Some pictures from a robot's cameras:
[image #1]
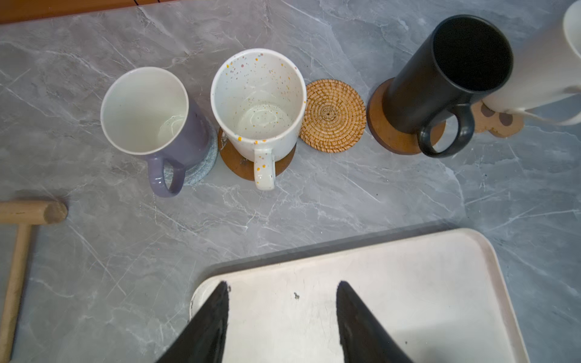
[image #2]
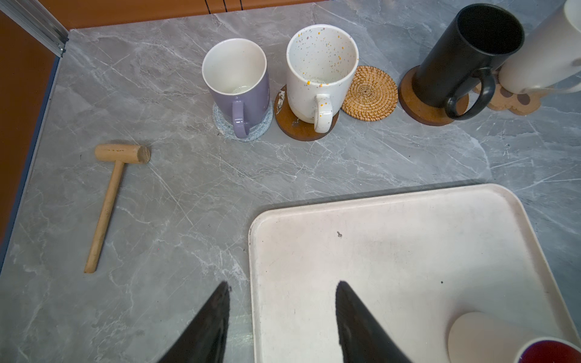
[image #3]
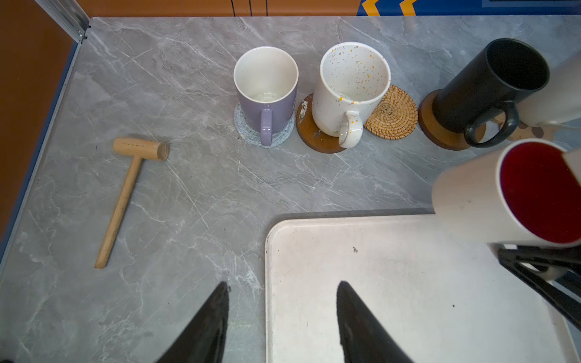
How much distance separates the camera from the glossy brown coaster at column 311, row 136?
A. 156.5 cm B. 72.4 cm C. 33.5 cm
C
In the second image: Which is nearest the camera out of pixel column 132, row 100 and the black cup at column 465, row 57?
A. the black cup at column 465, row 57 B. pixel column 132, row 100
A
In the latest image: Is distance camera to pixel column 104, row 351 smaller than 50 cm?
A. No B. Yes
B
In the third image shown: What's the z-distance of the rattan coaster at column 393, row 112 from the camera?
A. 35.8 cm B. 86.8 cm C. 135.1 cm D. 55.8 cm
A
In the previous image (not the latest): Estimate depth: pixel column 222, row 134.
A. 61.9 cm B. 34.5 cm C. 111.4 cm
B
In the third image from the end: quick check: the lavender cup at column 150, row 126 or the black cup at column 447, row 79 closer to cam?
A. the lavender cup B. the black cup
B
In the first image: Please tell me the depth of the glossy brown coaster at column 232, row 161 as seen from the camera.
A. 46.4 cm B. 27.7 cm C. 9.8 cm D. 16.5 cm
B
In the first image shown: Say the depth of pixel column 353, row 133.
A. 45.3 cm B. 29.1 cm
B
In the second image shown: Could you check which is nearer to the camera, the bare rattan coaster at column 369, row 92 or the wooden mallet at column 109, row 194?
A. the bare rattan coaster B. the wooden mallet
B
